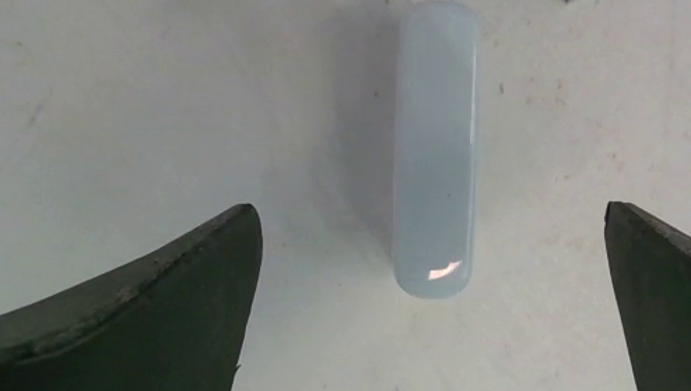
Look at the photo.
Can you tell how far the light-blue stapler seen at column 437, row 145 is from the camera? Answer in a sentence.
From the lens, the light-blue stapler seen at column 437, row 145 is about 20.2 centimeters away.
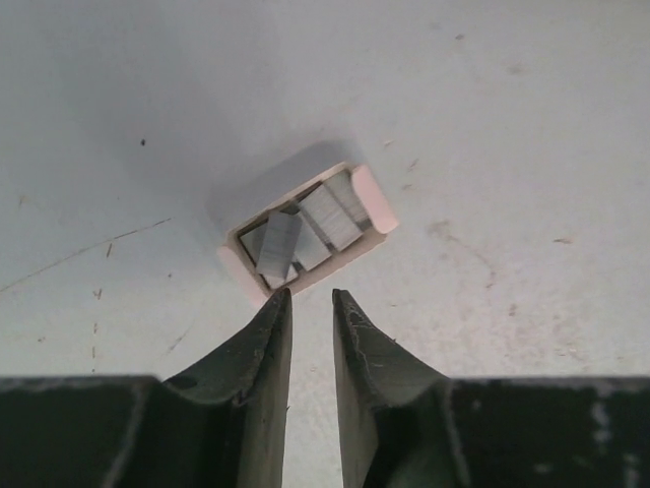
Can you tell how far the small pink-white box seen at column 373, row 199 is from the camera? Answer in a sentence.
From the lens, the small pink-white box seen at column 373, row 199 is about 16.9 centimeters away.
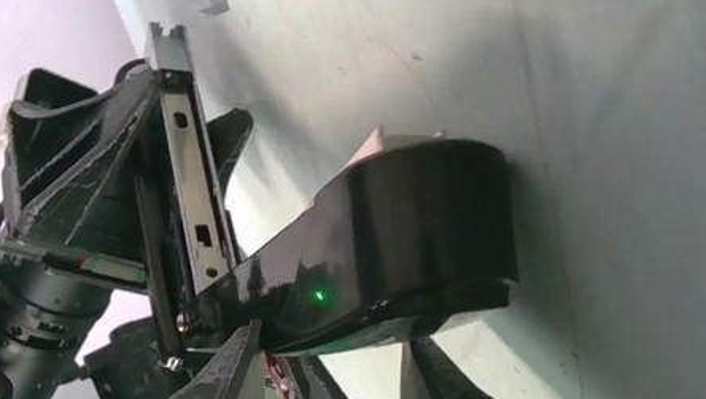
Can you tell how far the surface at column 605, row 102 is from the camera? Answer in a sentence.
From the lens, the surface at column 605, row 102 is about 8.5 centimeters away.
